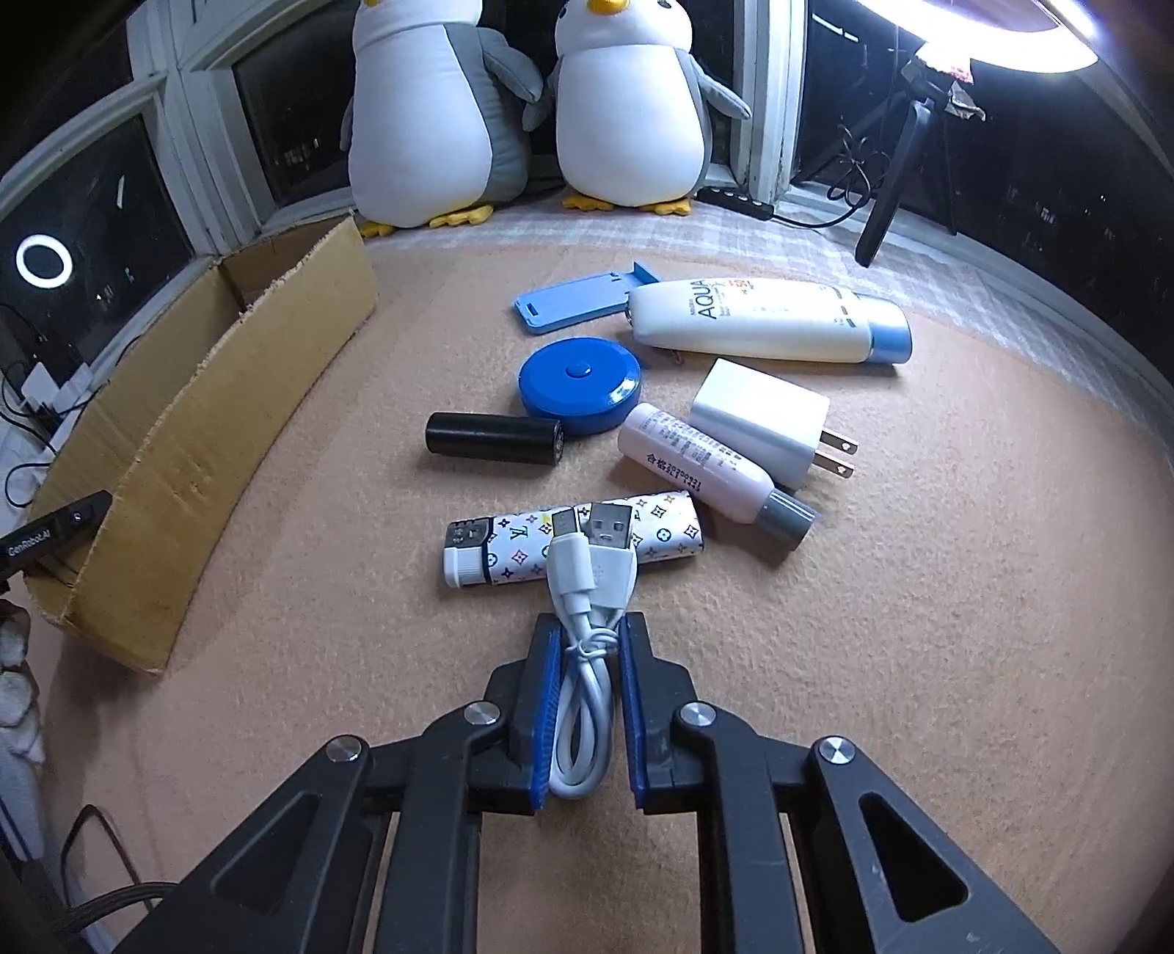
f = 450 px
Q: If someone pokes the right side of the white lotion bottle at (784, 319) from the camera's perspective, does it slide closer or farther with respect to the patterned lighter at (503, 548)?
A: closer
Q: Which way, right or left in the camera's view, would the white plug adapter at (760, 415) move if kicked on the side turned toward the patterned lighter at (503, 548)?
A: right
Q: If the image were flipped left-to-right, on which side of the black cylinder at (458, 435) would the white plug adapter at (760, 415) be, left or right?
A: left
Q: Does nudging the white lotion bottle at (784, 319) on its right side, as the camera sees it, move it farther or closer, relative to the black cylinder at (458, 435)?
A: closer
Q: The white lotion bottle at (784, 319) is smaller than the black cylinder at (458, 435) in real life: true or false?
A: false
